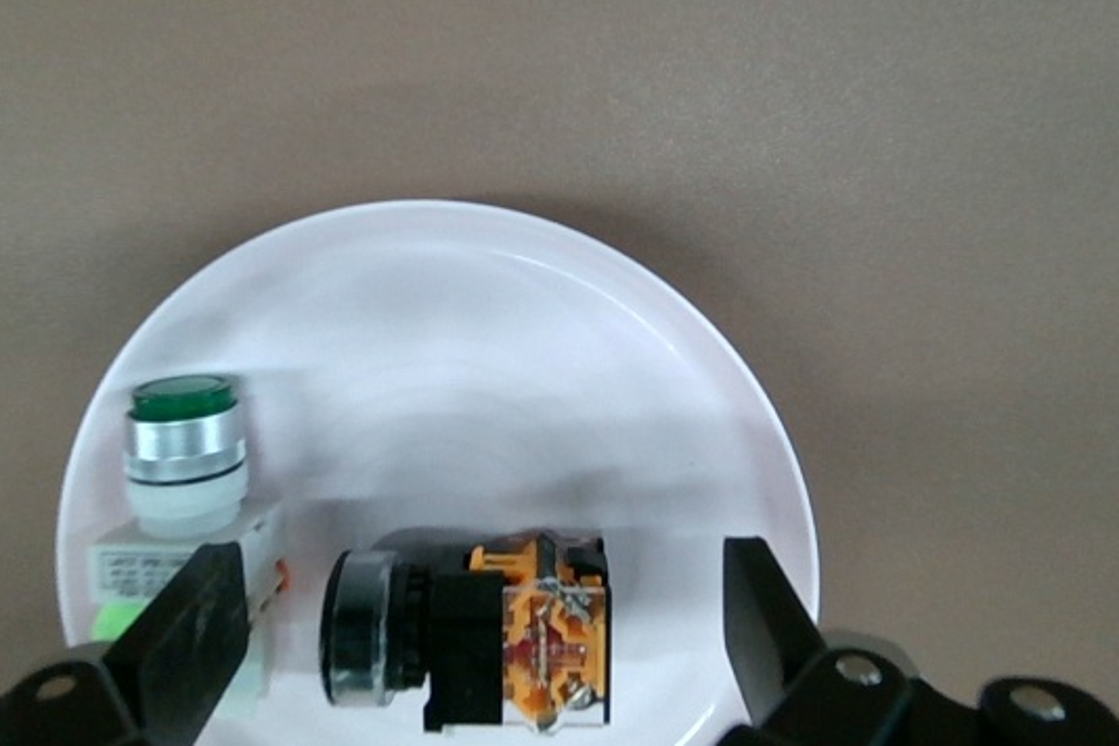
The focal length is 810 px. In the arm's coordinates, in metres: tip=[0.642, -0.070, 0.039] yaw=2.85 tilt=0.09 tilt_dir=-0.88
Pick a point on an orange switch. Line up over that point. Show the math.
Orange switch: pixel (480, 635)
Spot straight below the gripper: (506, 477)
Gap right in the picture: about -0.004 m
Gap up in the picture: about -0.028 m
Picture right, in the arm's axes = (cos(yaw), sin(yaw)) = (cos(2.85), sin(2.85)) = (-0.958, 0.287)
Picture up, in the arm's axes = (-sin(yaw), cos(yaw)) = (-0.287, -0.958)
Move = gap right * picture right + gap up * picture up = -0.004 * (-0.958, 0.287) + (-0.028) * (-0.287, -0.958) = (0.012, 0.026) m
Target = tip + move = (0.642, -0.070) + (0.012, 0.026) = (0.654, -0.044) m
Length of the move = sqrt(0.012^2 + 0.026^2) = 0.029 m
Lined up already (within 0.02 m)? 0.029 >= 0.02, so no
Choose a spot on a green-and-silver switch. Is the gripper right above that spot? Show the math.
Green-and-silver switch: pixel (183, 455)
Spot straight below the gripper: (506, 477)
Gap right in the picture: about -0.075 m
Gap up in the picture: about 0.013 m
Picture right, in the arm's axes = (cos(yaw), sin(yaw)) = (cos(2.85), sin(2.85)) = (-0.958, 0.287)
Picture up, in the arm's axes = (-sin(yaw), cos(yaw)) = (-0.287, -0.958)
Move = gap right * picture right + gap up * picture up = -0.075 * (-0.958, 0.287) + 0.013 * (-0.287, -0.958) = (0.068, -0.034) m
Target = tip + move = (0.642, -0.070) + (0.068, -0.034) = (0.710, -0.104) m
Length of the move = sqrt(0.068^2 + (-0.034)^2) = 0.076 m
Lined up (within 0.02 m)? 0.076 >= 0.02, so no
